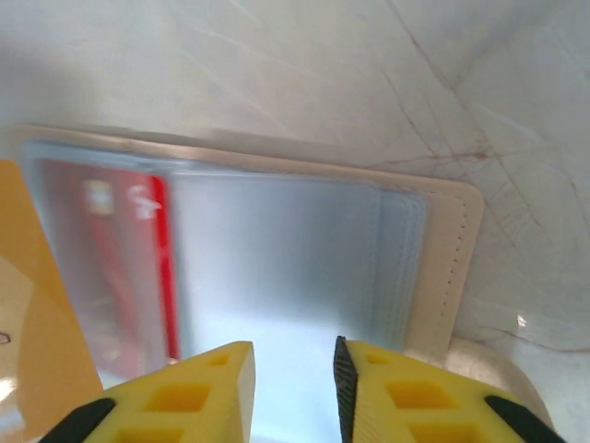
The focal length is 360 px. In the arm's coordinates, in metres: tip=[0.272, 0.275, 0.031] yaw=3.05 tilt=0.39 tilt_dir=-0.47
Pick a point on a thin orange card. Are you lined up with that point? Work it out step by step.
Thin orange card: pixel (37, 305)
Going straight down, the gripper lands at: (316, 323)
Offset right in the image ≈ -0.075 m
Offset up in the image ≈ 0.008 m
Image right, in the arm's axes = (cos(yaw), sin(yaw)) = (cos(3.05), sin(3.05)) = (-0.996, 0.091)
Image up, in the arm's axes = (-sin(yaw), cos(yaw)) = (-0.091, -0.996)
Move = offset right × image right + offset up × image up = -0.075 × (-0.996, 0.091) + 0.008 × (-0.091, -0.996) = (0.074, -0.015) m
Target = tip + move = (0.272, 0.275) + (0.074, -0.015) = (0.346, 0.260) m
Distance to move = √(0.074² + (-0.015)²) = 0.076 m
Lined up (within 0.02 m)? 0.076 ≥ 0.02, so no
